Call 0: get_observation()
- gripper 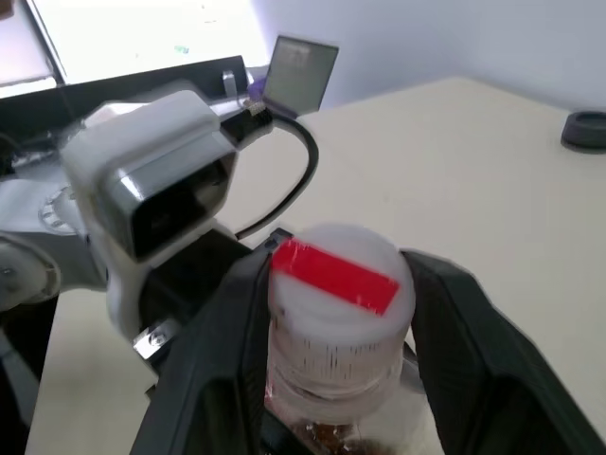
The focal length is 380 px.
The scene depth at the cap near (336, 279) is 0.086 m.
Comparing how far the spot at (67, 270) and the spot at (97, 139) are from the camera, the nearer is the spot at (97, 139).
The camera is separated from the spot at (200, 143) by 0.116 m.
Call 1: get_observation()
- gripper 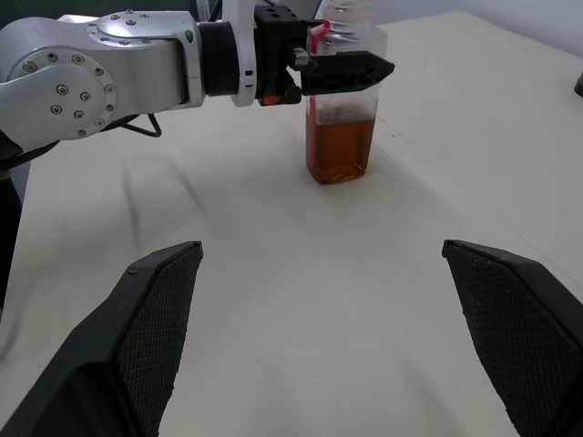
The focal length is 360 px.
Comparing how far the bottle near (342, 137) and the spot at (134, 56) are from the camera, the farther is the bottle near (342, 137).
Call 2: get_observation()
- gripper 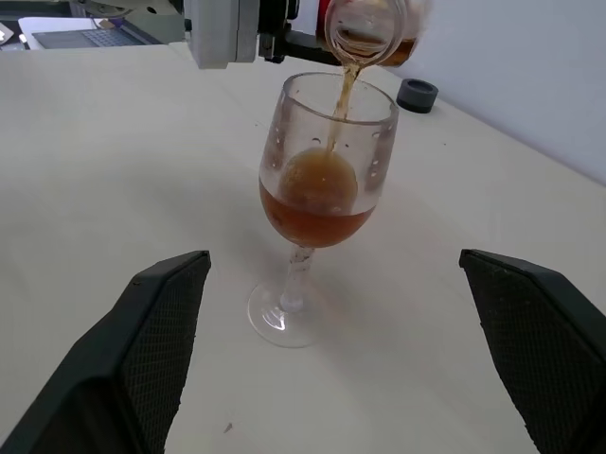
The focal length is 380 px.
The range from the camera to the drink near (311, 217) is 0.204 m.
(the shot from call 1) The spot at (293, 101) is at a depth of 0.287 m.
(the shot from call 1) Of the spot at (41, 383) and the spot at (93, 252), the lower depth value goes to the spot at (41, 383).
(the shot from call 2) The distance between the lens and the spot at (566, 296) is 0.070 m.
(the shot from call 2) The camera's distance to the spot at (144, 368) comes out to 0.063 m.
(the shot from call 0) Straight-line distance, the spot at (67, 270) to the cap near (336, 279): 0.193 m.
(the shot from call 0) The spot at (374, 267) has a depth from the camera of 0.089 m.
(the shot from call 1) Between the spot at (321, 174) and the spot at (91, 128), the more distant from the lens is the spot at (321, 174).
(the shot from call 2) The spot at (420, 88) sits 0.670 m from the camera.
